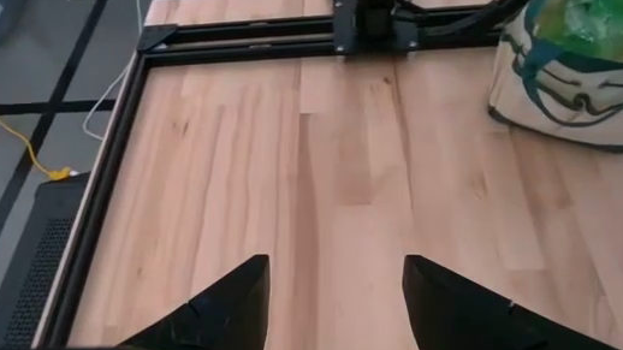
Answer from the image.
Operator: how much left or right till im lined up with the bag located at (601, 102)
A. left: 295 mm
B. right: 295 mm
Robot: B
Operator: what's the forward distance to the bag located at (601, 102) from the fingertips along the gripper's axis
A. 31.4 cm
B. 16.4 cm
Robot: A
